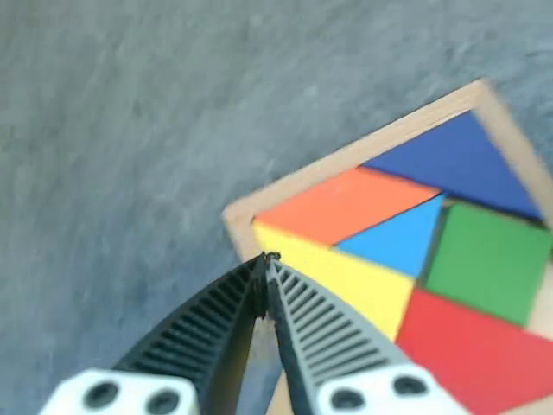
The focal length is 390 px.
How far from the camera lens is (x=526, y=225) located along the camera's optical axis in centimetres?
14.3

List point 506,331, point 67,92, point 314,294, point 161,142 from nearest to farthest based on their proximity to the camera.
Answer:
point 314,294 → point 506,331 → point 161,142 → point 67,92

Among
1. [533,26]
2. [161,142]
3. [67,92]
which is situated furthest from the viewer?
[67,92]

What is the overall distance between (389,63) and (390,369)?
0.139 metres

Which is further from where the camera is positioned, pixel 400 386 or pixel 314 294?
pixel 314 294

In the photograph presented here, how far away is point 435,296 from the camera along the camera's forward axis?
0.477 feet

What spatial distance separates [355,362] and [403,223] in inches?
3.23

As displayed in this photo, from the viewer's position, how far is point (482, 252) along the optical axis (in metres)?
0.143

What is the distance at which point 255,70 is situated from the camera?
0.628 feet

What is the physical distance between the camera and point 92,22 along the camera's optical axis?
8.88 inches

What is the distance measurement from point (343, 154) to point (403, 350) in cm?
8.0

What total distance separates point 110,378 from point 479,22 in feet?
0.610

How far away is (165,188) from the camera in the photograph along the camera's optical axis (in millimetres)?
197

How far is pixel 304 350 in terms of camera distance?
0.283 feet

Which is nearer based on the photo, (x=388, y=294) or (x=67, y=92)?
(x=388, y=294)

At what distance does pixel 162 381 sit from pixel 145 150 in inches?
5.91

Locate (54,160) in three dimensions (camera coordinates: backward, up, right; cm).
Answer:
(-21.8, 2.7, -12.3)

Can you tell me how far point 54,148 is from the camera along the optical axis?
219mm

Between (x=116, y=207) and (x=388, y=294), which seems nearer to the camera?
(x=388, y=294)

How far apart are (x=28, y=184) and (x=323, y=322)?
0.661 feet

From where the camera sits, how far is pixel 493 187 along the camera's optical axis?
0.478 feet

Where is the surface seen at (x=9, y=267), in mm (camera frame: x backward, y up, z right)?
(-218, -33, -149)

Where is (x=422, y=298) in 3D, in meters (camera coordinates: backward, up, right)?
(-0.147, -0.034, 0.055)
